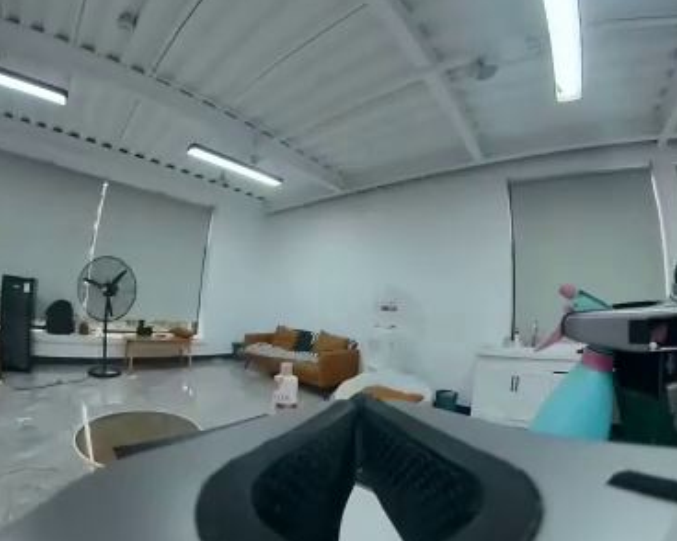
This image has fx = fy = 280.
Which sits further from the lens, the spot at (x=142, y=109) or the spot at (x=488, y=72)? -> Of the spot at (x=488, y=72) and the spot at (x=142, y=109), the one farther from the camera is the spot at (x=142, y=109).
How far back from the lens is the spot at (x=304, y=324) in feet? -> The distance from the camera to the spot at (x=304, y=324) comes out to 13.5 feet.
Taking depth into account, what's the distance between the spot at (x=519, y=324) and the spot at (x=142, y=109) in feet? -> From the spot at (x=519, y=324) to the spot at (x=142, y=109) it is 14.5 feet.
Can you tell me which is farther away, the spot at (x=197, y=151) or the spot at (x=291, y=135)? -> Ranking the spot at (x=197, y=151) and the spot at (x=291, y=135) by depth, the farther comes out as the spot at (x=291, y=135).
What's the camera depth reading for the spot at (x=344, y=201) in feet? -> Looking through the camera, the spot at (x=344, y=201) is about 12.8 feet away.
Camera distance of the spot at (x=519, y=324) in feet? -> In this image, the depth of the spot at (x=519, y=324) is roughly 8.0 feet.
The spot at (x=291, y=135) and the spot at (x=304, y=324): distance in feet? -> The 3D distance between the spot at (x=291, y=135) and the spot at (x=304, y=324) comes to 8.7 feet.
